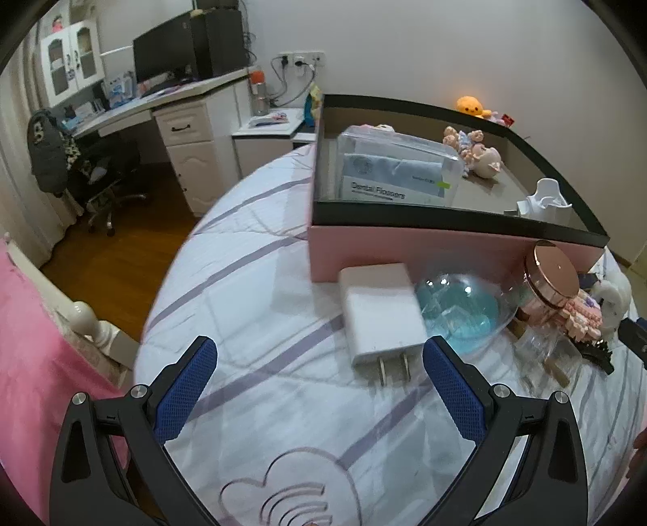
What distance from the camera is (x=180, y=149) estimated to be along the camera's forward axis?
3.059ft

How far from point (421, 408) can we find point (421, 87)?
1.371 metres

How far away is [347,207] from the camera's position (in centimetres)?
11.2

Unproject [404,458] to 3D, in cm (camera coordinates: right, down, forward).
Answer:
(4.0, 9.0, 8.5)

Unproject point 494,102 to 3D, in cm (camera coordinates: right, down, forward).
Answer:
(93.3, -86.3, 84.8)

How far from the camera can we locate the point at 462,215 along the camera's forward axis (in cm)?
11.0

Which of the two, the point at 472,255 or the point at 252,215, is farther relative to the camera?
the point at 252,215

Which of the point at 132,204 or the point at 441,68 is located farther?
the point at 132,204

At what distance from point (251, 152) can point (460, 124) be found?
1019 millimetres

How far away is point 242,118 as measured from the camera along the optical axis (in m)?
1.048

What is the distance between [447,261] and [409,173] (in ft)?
0.215

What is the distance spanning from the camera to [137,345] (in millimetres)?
454

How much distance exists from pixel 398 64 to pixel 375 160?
1.226 meters

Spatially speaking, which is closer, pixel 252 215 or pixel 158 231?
pixel 252 215

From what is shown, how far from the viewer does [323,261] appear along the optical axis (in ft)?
0.452

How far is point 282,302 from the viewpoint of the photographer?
0.141 m

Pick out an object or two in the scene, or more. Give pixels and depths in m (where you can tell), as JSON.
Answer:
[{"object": "box", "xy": [445, 251], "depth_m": 0.127}, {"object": "jar", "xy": [550, 279]}, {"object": "charger", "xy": [380, 315], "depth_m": 0.116}, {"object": "floss pack", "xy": [398, 168], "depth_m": 0.154}, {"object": "bed", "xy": [263, 307], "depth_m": 0.138}, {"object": "dome", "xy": [459, 309], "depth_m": 0.125}]

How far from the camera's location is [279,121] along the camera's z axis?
3.391 feet
